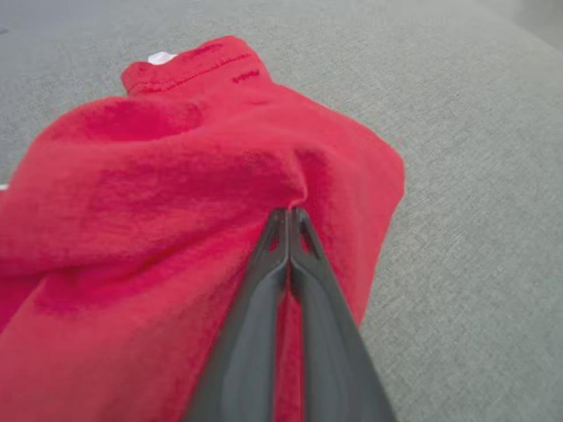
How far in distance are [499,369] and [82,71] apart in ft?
0.96

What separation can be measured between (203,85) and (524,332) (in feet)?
0.72

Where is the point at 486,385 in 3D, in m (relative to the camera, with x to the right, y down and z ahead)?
(0.092, 0.079, 0.128)

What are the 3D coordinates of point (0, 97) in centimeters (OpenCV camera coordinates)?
(-17.5, -7.1, 16.6)

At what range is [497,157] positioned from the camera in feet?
0.63

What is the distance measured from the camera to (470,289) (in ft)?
0.48

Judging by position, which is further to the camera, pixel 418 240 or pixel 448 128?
pixel 448 128

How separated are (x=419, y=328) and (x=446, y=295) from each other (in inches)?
0.93

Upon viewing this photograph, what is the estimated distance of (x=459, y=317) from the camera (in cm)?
13.8

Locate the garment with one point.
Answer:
(139, 206)

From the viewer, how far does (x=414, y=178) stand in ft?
0.56

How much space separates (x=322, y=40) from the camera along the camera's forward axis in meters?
0.23

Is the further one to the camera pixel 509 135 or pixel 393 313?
pixel 509 135

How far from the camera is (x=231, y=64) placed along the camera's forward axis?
181mm

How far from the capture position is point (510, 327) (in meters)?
0.14

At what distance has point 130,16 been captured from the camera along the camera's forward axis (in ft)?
0.76

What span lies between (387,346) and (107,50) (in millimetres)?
258
